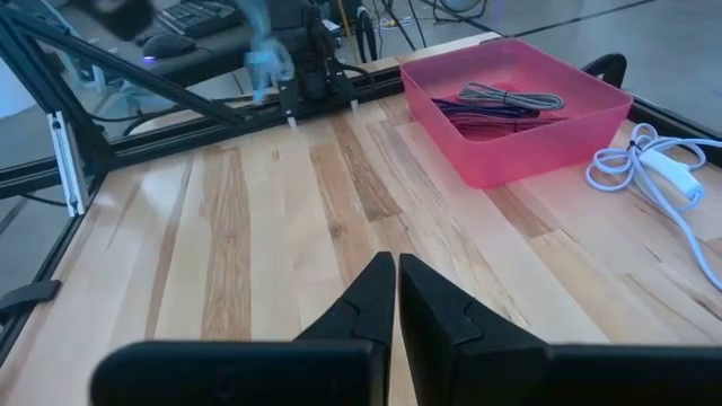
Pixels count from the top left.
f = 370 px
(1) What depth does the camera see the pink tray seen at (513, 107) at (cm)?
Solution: 48.4 cm
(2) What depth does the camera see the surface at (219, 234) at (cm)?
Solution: 42.2 cm
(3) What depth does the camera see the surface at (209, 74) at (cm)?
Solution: 80.3 cm
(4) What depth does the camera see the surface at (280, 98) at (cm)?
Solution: 62.3 cm
